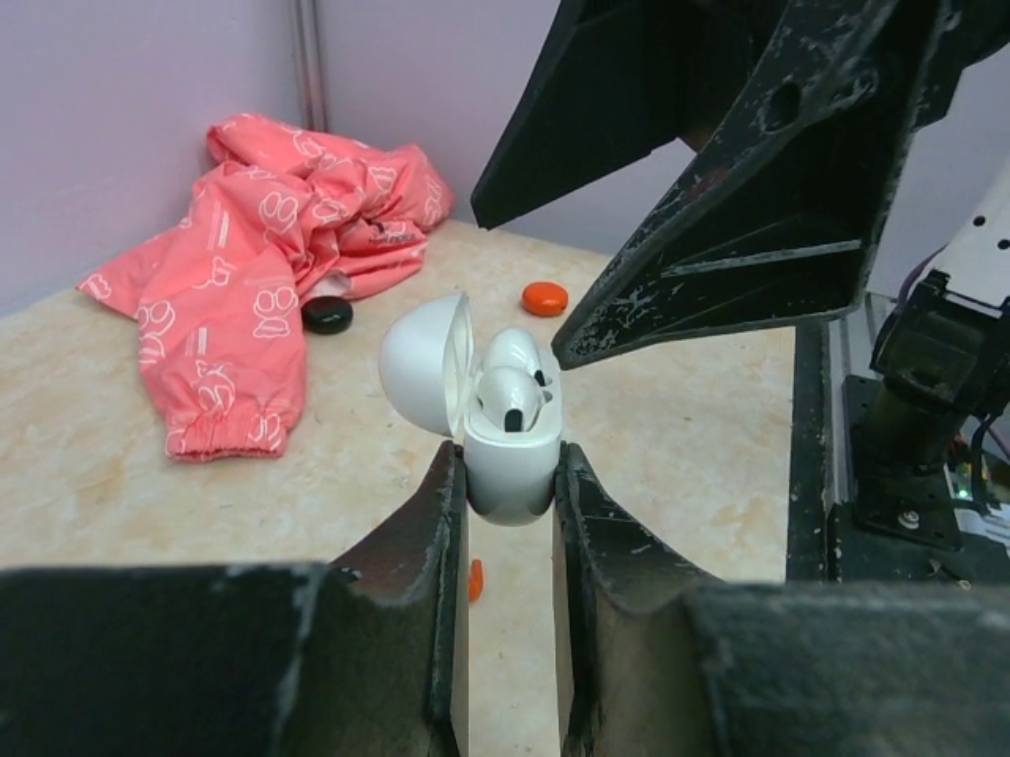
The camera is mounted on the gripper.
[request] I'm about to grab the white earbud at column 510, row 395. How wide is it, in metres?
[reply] 0.015 m.
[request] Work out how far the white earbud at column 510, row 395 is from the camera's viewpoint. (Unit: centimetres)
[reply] 12.2 cm.
